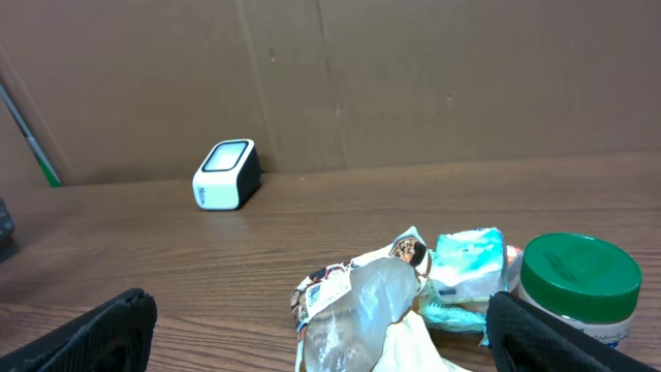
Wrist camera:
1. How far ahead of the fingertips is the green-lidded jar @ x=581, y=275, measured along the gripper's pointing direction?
0.100 m
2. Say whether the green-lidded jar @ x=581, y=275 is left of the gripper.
no
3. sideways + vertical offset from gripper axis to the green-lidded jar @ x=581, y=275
0.164 m to the right / 0.071 m down
